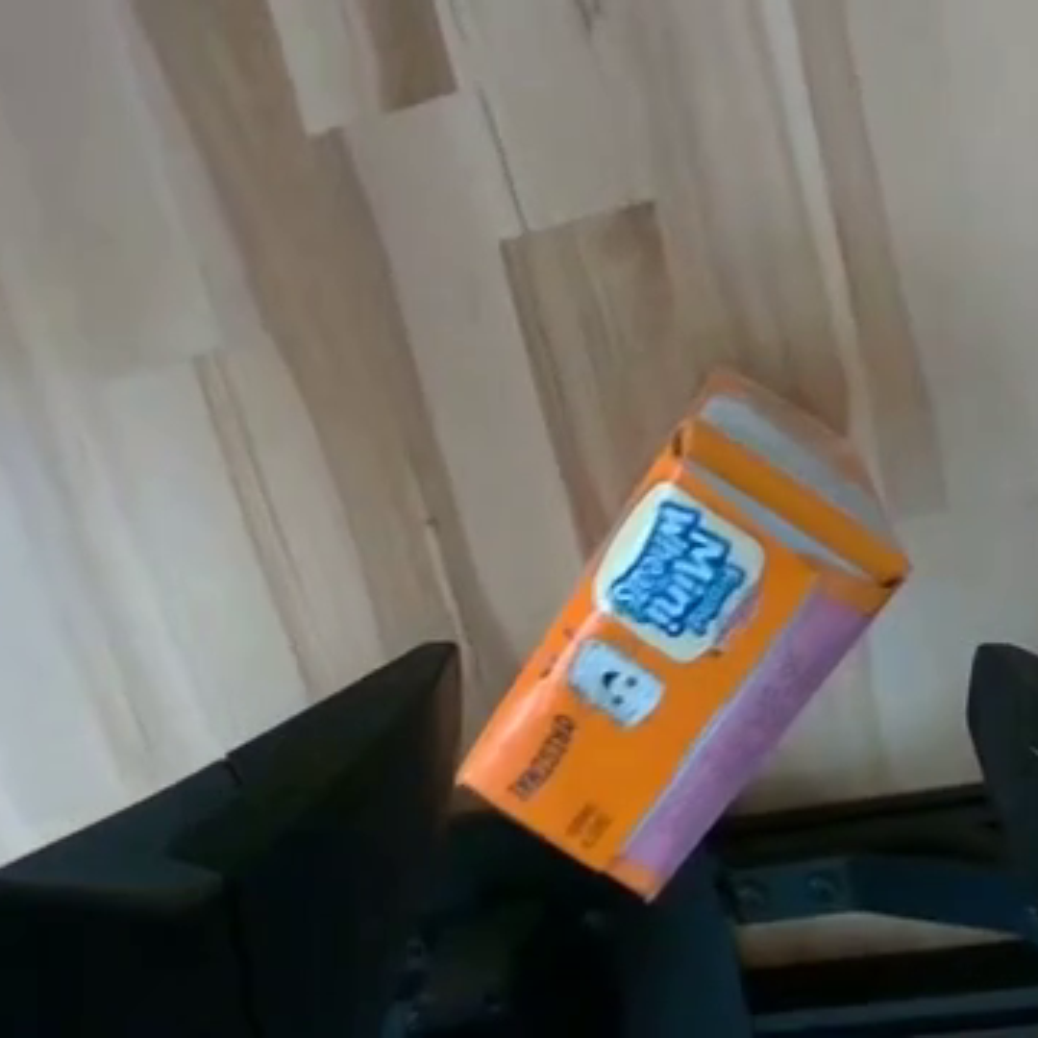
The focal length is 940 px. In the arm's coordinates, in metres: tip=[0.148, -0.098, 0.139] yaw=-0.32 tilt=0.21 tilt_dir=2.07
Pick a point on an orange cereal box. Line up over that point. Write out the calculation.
Orange cereal box: pixel (681, 679)
Where the gripper would land: (743, 615)
Gap right in the image ≈ -0.009 m
Gap up in the image ≈ -0.010 m
Image right, in the arm's axes = (cos(yaw), sin(yaw)) = (cos(-0.32), sin(-0.32)) = (0.949, -0.315)
Image up, in the arm's axes = (-sin(yaw), cos(yaw)) = (0.315, 0.949)
Move = gap right · image right + gap up · image up = -0.009 · (0.949, -0.315) + (-0.010) · (0.315, 0.949) = (-0.012, -0.007) m
New position = tip + move = (0.148, -0.098) + (-0.012, -0.007) = (0.136, -0.105) m
Distance to move = √((-0.012)² + (-0.007)²) = 0.014 m
Already lined up (within 0.02 m)? 0.014 < 0.02, so yes
